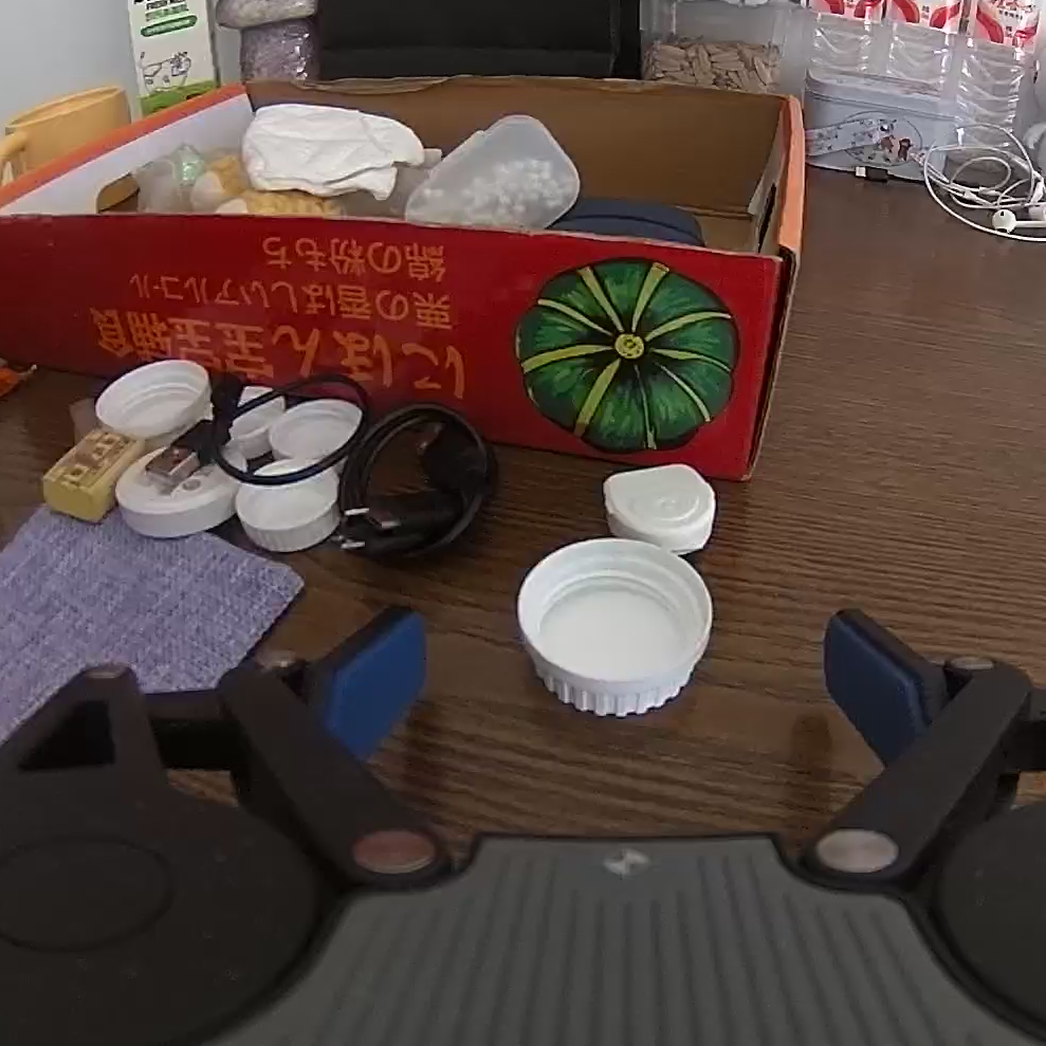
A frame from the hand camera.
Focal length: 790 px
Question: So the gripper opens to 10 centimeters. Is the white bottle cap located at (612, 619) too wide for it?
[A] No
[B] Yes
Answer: [A] No

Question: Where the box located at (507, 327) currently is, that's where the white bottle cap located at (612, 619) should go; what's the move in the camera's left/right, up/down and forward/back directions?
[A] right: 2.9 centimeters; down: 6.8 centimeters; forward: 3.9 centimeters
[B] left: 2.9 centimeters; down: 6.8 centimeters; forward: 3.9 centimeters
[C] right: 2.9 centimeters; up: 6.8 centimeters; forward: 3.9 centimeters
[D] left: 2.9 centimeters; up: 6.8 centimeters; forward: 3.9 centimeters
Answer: [D] left: 2.9 centimeters; up: 6.8 centimeters; forward: 3.9 centimeters

